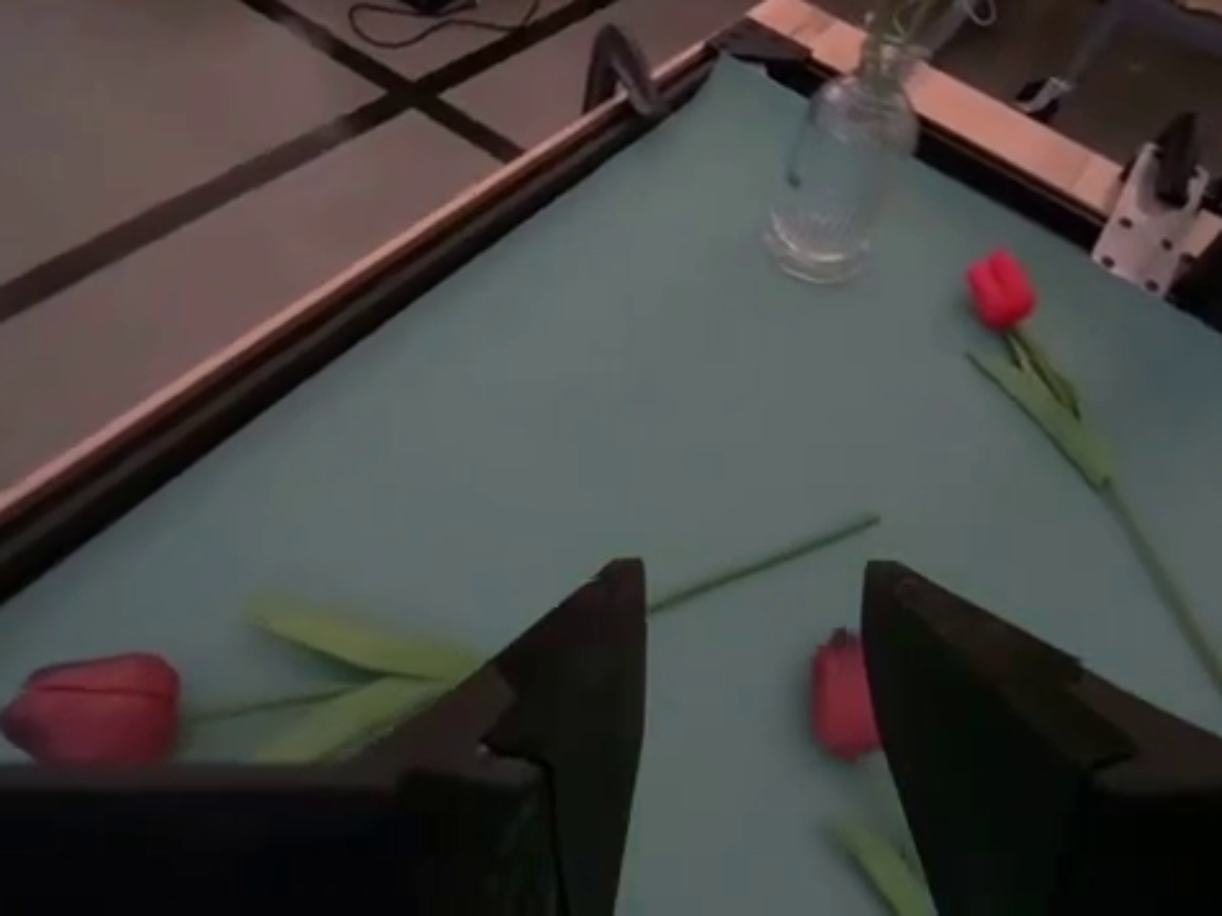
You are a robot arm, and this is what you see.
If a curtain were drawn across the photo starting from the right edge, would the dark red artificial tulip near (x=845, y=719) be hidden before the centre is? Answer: Yes
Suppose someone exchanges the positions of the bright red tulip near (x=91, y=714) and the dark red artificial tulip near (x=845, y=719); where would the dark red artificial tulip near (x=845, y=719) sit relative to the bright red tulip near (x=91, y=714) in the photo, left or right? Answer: Left
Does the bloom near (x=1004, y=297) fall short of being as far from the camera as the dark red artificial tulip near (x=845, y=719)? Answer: No
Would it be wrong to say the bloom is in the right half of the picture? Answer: No
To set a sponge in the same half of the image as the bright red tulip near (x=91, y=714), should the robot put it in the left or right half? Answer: Left
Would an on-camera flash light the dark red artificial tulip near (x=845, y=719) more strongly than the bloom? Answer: Yes
